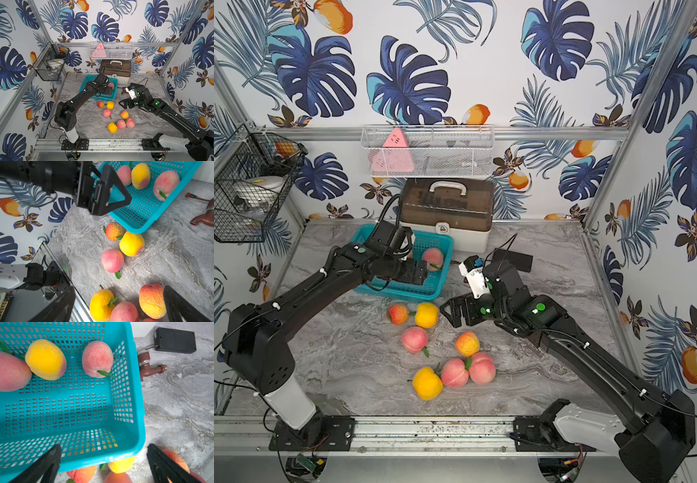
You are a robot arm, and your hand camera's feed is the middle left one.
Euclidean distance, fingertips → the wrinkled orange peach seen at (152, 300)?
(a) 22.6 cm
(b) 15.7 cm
(b) 15.7 cm
